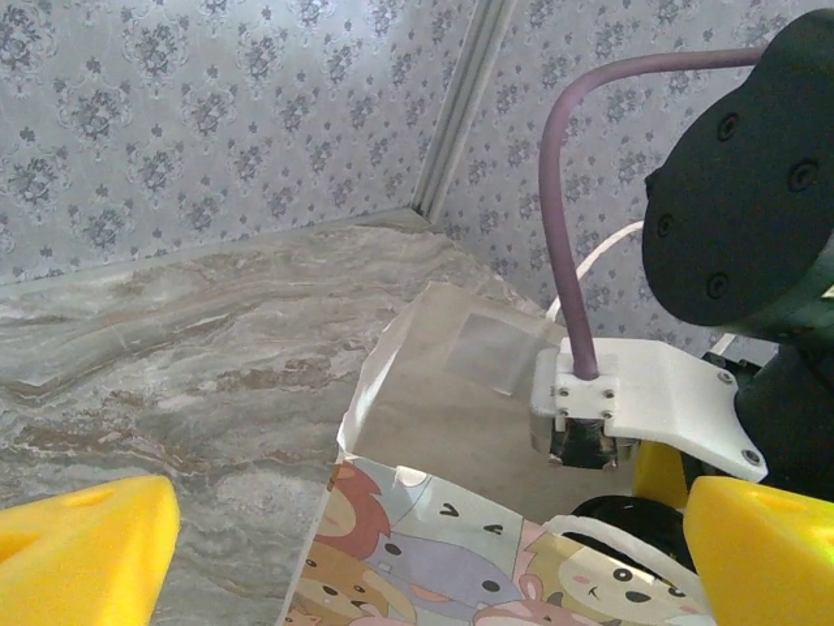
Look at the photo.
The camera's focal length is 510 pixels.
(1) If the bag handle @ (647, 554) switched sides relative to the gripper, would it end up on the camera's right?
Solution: no
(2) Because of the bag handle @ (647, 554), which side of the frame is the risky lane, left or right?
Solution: right
